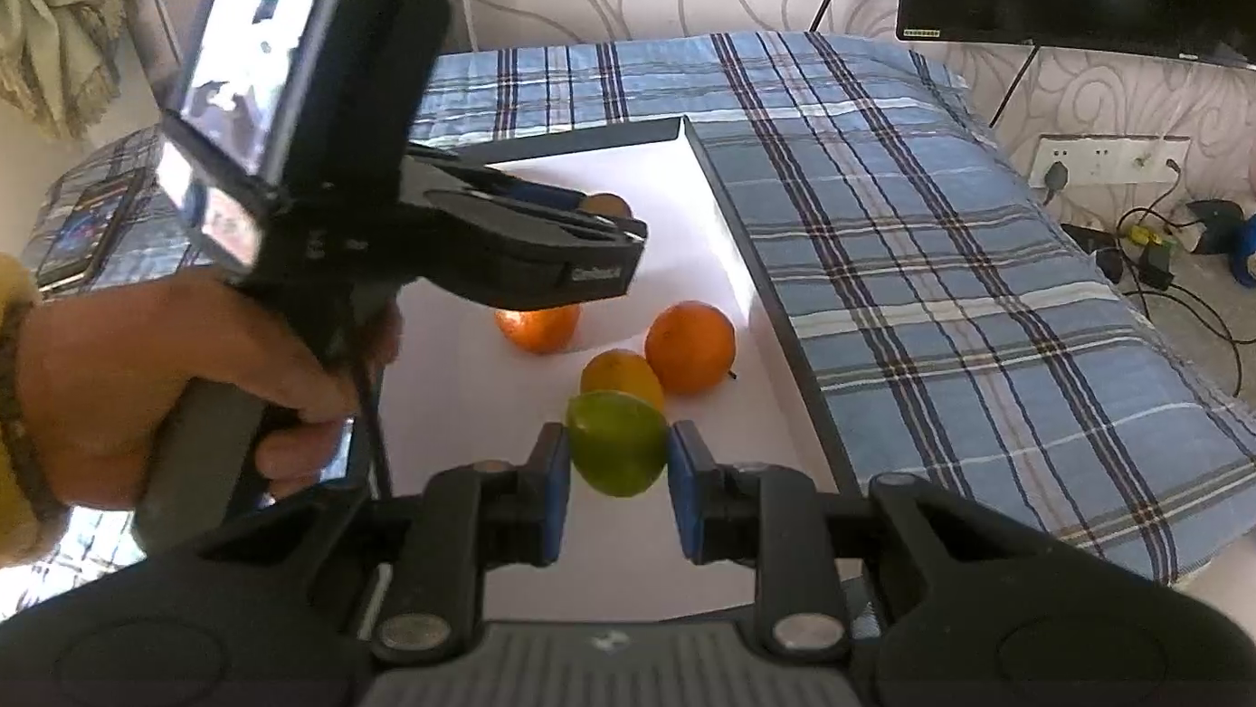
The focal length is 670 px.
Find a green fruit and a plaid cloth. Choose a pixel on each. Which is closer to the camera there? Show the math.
Green fruit: at (614, 434), depth ≈ 14.1 cm
Plaid cloth: at (976, 357), depth ≈ 29.5 cm
Comparison: 14.1 < 29.5
Closer: green fruit
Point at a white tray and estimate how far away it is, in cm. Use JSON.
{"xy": [464, 397], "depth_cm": 30.6}
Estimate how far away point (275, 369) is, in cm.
15.9
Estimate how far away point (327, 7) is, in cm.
12.7
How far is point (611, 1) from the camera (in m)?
0.699
